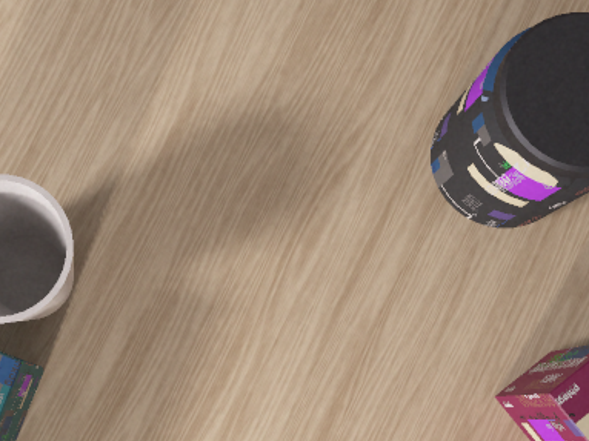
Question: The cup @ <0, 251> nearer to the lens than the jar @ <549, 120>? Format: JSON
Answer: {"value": false}

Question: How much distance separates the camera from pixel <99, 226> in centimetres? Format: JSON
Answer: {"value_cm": 57.8}

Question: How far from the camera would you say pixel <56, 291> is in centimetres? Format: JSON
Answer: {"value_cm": 47.2}

